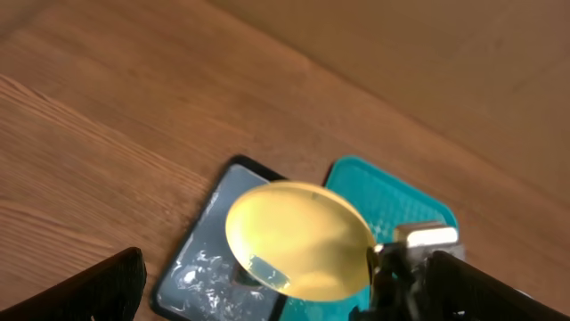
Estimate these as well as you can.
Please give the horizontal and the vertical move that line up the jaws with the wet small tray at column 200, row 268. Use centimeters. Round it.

13 left / 28 down

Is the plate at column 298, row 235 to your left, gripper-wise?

nope

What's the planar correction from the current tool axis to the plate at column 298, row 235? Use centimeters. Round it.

2 right / 17 down

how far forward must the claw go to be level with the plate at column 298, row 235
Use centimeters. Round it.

21

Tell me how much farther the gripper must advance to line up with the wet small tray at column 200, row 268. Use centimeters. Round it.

26

